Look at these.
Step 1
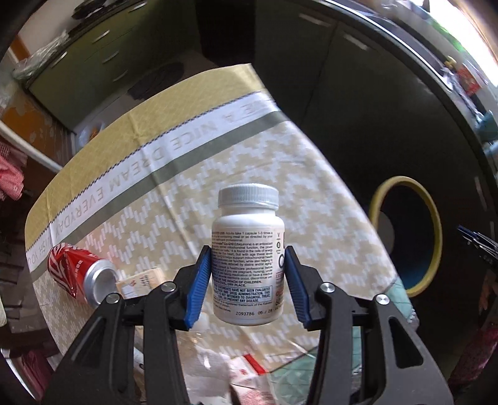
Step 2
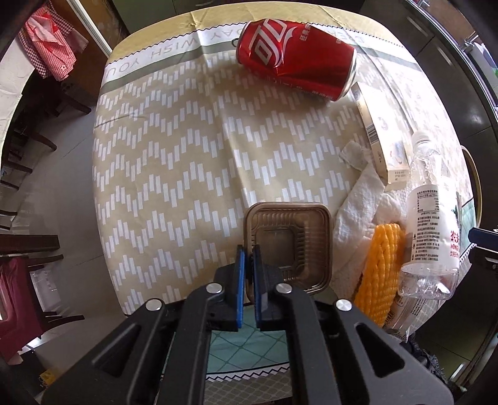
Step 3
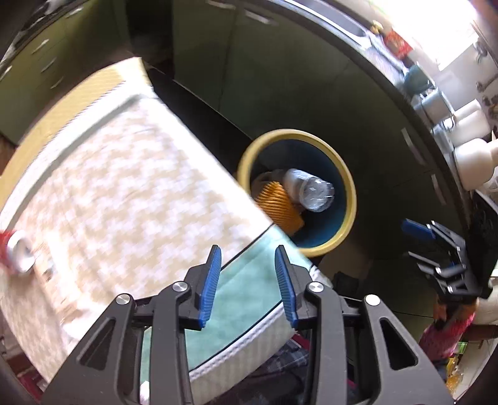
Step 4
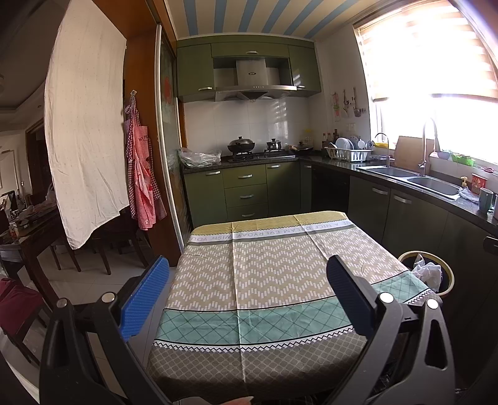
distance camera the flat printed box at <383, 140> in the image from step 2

14.7cm.

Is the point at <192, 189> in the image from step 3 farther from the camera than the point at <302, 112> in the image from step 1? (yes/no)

No.

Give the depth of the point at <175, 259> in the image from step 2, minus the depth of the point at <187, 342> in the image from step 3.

-3.2cm.

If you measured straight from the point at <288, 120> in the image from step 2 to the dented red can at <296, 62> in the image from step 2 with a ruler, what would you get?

5.9cm.

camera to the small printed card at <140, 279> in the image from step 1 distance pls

17.9cm.

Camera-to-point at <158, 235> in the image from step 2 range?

15.8cm.

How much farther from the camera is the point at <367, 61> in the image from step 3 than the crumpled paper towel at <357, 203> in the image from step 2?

16.2cm.

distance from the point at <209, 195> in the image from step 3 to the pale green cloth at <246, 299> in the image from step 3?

13.8cm.

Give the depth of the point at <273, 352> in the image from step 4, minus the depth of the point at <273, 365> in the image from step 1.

7.0cm.

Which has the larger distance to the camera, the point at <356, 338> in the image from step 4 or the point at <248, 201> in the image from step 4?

The point at <248, 201> in the image from step 4.

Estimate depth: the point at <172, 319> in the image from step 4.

31.8cm.

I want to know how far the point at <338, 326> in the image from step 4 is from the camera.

26.4cm.

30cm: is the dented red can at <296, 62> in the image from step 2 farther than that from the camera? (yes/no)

No.

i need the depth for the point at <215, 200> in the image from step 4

207.5cm.

